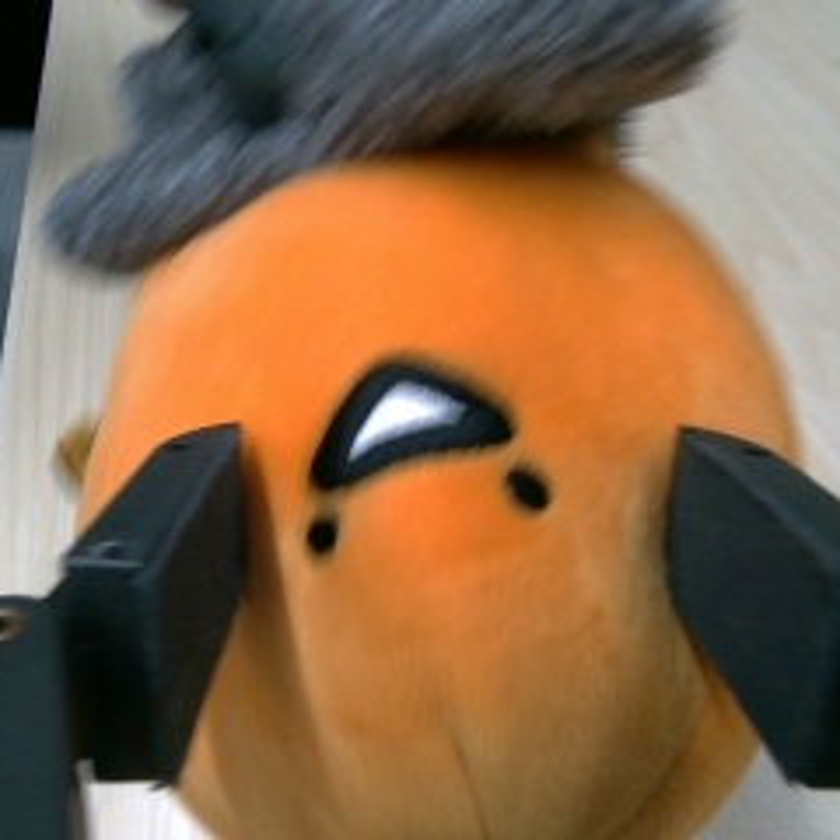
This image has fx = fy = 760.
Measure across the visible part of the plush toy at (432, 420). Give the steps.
True span ≈ 10.0 cm
Edge pixels: (103, 420), (789, 420)
Span in the image = 789 - 103 = 686 px
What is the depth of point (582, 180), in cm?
12.7
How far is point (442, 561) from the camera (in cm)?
8.4
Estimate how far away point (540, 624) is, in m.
0.084
